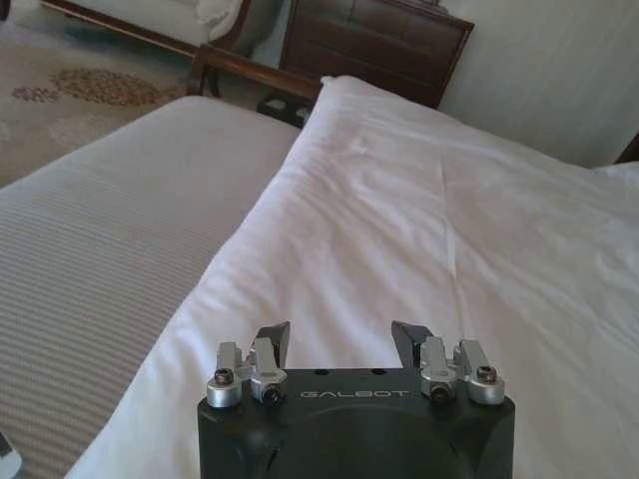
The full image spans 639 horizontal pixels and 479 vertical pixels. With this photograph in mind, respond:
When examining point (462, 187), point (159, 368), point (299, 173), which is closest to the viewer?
point (159, 368)

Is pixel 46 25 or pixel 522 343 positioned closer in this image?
pixel 522 343

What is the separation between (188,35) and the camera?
252.5 cm

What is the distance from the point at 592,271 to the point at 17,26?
3594 mm

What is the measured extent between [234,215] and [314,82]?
30.08 inches

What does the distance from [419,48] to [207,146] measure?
2.034 metres

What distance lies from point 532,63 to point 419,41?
996mm

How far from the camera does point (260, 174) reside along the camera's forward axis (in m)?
1.015

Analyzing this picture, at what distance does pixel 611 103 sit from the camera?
2.925 metres

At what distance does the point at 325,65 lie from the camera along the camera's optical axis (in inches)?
106.58

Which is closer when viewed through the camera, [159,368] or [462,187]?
[159,368]

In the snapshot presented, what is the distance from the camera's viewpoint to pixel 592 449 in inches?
15.32

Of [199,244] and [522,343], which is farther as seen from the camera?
[199,244]

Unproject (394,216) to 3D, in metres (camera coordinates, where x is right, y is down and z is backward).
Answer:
(0.125, -0.048, -0.666)

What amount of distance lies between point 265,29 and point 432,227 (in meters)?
2.718

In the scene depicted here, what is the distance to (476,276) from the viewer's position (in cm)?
57.3

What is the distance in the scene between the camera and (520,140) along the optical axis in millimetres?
3178

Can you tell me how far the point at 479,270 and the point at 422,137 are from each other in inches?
22.04

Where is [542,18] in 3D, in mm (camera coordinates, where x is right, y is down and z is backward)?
(1553, -1585, -2730)

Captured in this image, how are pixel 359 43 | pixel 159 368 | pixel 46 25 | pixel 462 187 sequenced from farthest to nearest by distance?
pixel 46 25 > pixel 359 43 > pixel 462 187 > pixel 159 368

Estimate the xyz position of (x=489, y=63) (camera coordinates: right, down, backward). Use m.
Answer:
(1.268, -1.363, -2.933)

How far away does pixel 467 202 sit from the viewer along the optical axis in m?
0.773

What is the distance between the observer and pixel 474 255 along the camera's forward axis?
0.614 meters
